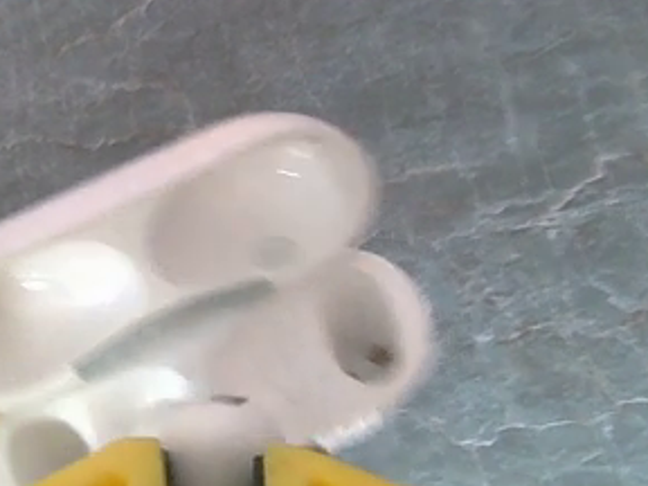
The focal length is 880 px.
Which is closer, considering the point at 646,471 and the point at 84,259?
the point at 84,259

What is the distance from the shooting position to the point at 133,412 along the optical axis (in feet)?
0.355

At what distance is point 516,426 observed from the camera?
0.266 m

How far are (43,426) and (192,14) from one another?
22.6 centimetres

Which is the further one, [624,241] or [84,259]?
[624,241]

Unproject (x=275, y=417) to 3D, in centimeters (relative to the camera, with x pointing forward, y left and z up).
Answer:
(11.1, 0.6, -2.1)

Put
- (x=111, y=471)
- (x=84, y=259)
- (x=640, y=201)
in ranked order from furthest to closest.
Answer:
1. (x=640, y=201)
2. (x=84, y=259)
3. (x=111, y=471)

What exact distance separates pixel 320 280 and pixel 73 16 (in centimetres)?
26.2

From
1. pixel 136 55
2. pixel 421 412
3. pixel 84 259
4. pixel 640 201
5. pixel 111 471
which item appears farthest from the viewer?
pixel 136 55

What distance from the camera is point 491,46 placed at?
0.262 meters

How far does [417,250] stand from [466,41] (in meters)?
0.065

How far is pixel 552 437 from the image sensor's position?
10.29 inches

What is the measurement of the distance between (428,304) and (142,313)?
6.94 inches

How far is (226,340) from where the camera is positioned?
0.370 feet

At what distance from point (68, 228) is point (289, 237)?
27mm

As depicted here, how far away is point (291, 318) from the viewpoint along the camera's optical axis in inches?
4.51

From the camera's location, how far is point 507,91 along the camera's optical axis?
26.1cm

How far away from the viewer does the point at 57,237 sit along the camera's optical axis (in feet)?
0.328

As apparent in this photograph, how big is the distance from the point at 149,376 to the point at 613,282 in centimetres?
17.3

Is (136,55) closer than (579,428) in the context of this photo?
No

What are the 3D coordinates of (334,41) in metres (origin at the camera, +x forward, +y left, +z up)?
(0.285, -0.003, 0.066)

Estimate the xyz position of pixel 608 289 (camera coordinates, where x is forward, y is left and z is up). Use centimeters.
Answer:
(25.2, -7.7, -1.2)

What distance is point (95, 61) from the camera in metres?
0.333
